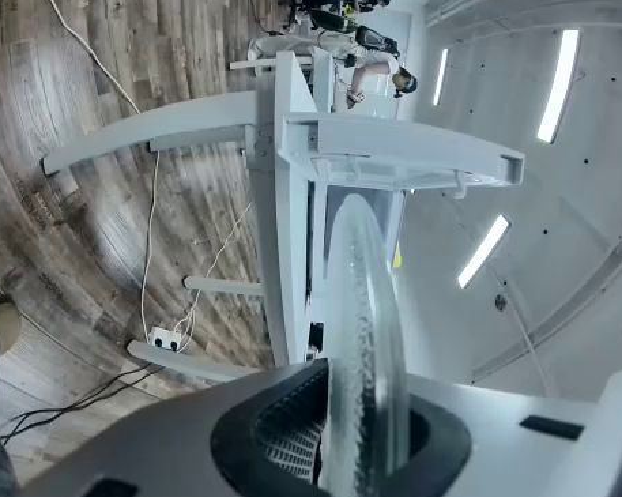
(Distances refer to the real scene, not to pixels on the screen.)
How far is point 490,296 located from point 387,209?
358.2 centimetres

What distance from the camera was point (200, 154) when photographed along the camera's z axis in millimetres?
1147

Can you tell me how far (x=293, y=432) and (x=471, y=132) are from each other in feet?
18.413

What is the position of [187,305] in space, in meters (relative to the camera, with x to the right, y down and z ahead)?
(-0.733, 0.327, 1.107)

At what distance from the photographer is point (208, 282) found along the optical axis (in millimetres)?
1083

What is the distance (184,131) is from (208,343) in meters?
1.429

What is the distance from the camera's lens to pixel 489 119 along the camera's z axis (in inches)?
113.86

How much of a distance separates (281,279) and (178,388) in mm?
1201

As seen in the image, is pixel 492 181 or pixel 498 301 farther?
pixel 498 301

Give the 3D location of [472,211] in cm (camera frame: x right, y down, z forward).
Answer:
(325.8, -79.1, 339.6)

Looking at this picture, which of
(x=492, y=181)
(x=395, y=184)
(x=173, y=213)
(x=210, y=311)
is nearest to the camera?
(x=492, y=181)

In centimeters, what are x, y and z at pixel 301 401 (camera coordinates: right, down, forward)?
(-0.6, 6.8, 7.9)

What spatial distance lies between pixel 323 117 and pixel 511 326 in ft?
12.250

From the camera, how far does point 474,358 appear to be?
2650 mm

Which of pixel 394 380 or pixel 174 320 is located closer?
pixel 394 380

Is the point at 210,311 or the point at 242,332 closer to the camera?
the point at 210,311

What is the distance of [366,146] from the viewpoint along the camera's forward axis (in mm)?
157

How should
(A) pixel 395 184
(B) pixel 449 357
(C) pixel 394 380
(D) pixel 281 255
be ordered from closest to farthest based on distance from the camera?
1. (C) pixel 394 380
2. (D) pixel 281 255
3. (A) pixel 395 184
4. (B) pixel 449 357

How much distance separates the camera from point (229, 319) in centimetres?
164.1

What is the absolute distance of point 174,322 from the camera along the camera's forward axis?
99.1 cm

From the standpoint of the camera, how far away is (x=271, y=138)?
11.22 inches

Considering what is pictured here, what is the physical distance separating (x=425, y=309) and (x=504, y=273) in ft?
5.393

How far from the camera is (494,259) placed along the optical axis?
271.7 centimetres
